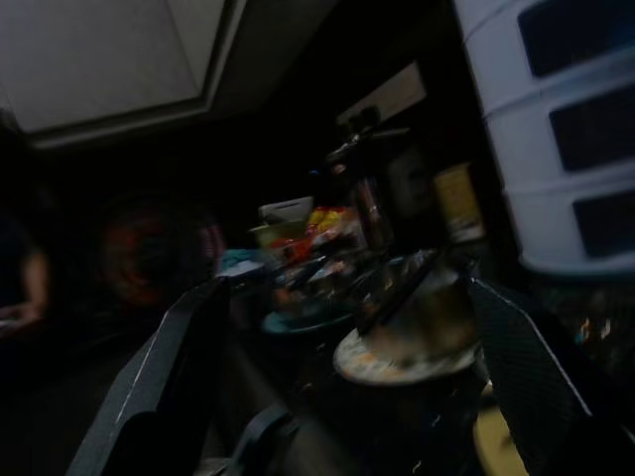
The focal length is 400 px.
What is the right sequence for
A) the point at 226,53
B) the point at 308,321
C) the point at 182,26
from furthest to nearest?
the point at 182,26 > the point at 226,53 > the point at 308,321

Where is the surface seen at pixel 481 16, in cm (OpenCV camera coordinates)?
(18.9, -24.7, 46.5)

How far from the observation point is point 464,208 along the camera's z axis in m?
0.789

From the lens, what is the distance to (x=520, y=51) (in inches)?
17.44

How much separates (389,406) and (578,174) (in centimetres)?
31.9

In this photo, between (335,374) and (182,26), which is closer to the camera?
(335,374)

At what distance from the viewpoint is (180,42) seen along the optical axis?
1.273m

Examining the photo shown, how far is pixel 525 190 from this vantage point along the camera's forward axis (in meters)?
0.492

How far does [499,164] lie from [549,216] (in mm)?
100

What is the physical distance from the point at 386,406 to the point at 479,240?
1.704ft

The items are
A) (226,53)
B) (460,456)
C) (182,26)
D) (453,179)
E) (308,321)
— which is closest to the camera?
(460,456)

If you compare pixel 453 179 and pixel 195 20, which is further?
pixel 195 20

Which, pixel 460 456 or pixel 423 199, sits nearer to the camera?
pixel 460 456

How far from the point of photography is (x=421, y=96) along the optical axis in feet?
2.975

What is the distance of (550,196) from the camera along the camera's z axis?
46.5 cm

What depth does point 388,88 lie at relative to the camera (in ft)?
3.239

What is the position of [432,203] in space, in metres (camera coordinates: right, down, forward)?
(0.227, -0.054, 0.807)

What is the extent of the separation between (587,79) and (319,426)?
1.417 ft

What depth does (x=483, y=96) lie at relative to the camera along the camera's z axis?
1.691 feet

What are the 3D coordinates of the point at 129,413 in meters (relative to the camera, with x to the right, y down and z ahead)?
(-0.029, 0.028, 0.062)

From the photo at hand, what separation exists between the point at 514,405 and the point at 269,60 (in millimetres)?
1226

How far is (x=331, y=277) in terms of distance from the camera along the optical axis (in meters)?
0.587
